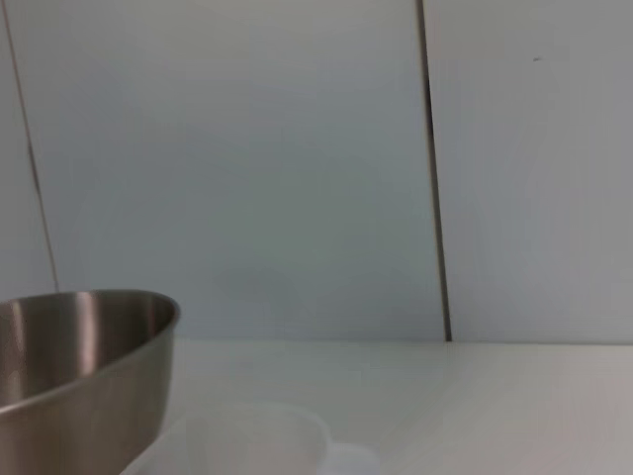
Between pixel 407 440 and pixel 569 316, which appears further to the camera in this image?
pixel 569 316

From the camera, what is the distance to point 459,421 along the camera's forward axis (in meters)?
0.360

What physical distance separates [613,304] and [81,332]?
0.363m

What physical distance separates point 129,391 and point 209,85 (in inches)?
12.42

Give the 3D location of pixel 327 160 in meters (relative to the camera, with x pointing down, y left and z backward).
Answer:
(-0.063, -0.004, -0.481)

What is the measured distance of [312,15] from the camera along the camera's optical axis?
18.12 inches

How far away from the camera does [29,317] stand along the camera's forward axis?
39.0cm

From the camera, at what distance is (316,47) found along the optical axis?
1.523 feet

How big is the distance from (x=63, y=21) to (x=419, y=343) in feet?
1.403

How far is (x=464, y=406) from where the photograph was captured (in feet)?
1.241

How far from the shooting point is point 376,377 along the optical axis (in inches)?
17.15

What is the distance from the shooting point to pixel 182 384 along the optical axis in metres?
0.468

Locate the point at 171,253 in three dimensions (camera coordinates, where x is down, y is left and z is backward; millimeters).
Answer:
(14, 141, -558)

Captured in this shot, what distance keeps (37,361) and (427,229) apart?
11.31 inches

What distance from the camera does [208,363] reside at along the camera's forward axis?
50.4cm

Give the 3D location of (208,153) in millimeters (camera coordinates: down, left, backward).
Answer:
(-74, 100, -521)

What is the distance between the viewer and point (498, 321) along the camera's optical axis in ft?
1.514

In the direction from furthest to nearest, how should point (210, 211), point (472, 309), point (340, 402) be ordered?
point (210, 211) > point (472, 309) > point (340, 402)

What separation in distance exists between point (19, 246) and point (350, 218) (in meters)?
0.369

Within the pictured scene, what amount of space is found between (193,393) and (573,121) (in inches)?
13.08

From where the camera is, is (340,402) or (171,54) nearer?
(340,402)

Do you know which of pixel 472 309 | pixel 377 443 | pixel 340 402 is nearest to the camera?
pixel 377 443

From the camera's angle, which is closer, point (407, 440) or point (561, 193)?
point (407, 440)
